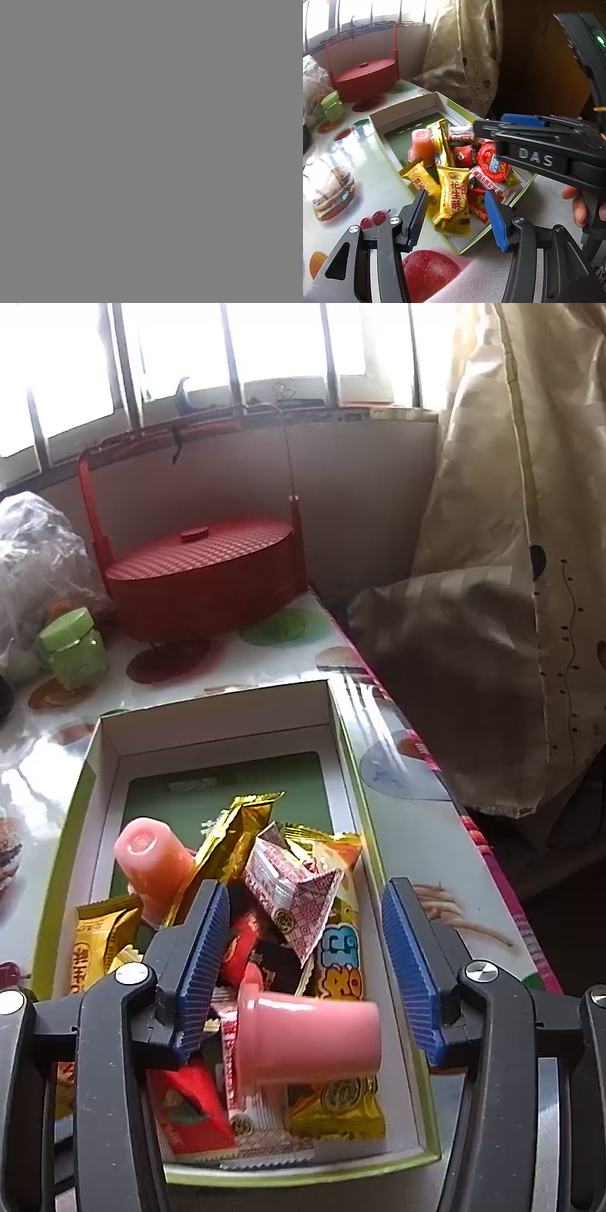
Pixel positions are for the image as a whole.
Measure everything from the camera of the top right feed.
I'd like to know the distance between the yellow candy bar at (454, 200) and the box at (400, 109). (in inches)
7.8 in

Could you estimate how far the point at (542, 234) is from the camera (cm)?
6.1 cm

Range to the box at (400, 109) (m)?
0.246 m

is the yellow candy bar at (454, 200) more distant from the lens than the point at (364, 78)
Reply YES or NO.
NO

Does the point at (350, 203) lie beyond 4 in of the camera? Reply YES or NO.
YES

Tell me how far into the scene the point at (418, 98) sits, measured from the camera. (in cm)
26.1 cm

